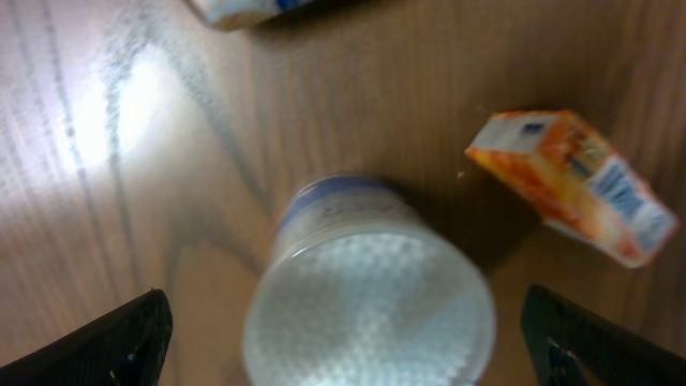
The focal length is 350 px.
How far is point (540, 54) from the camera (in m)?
0.168
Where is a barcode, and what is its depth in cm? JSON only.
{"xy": [615, 189], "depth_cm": 13.3}
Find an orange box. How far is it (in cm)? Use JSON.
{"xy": [541, 149], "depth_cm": 12.8}
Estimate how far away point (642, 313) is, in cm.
21.6
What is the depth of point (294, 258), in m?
0.103
